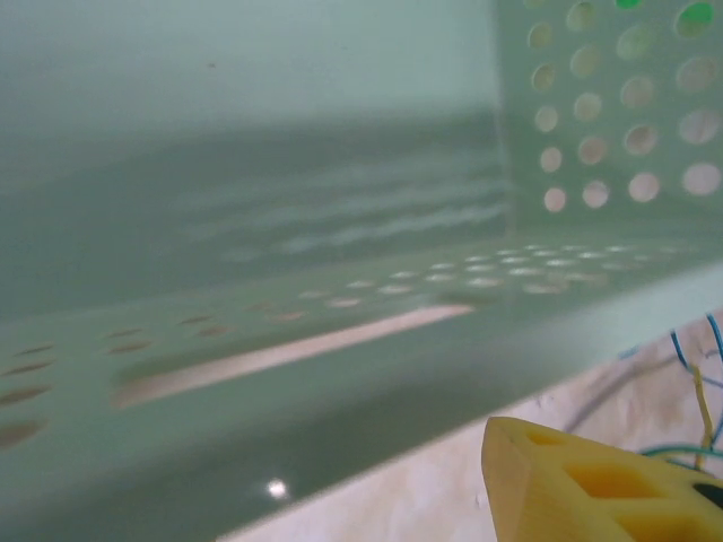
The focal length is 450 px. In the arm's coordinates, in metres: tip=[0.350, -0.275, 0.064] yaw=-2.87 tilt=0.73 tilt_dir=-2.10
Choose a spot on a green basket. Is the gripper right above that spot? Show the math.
Green basket: at (310, 234)
Spot straight below the gripper: (272, 392)
Gap right in the image ~ 0.010 m
Gap up in the image ~ 0.048 m
Image right, in the arm's axes = (cos(yaw), sin(yaw)) = (cos(-2.87), sin(-2.87)) = (-0.963, -0.268)
Image up, in the arm's axes = (-sin(yaw), cos(yaw)) = (0.268, -0.963)
Move = gap right * image right + gap up * image up = 0.010 * (-0.963, -0.268) + 0.048 * (0.268, -0.963) = (0.003, -0.049) m
Goal = tip + move = (0.350, -0.275) + (0.003, -0.049) = (0.353, -0.324) m
Length of the move = sqrt(0.003**2 + (-0.049)**2) = 0.049 m
Lined up (within 0.02 m)? 0.049 >= 0.02, so no
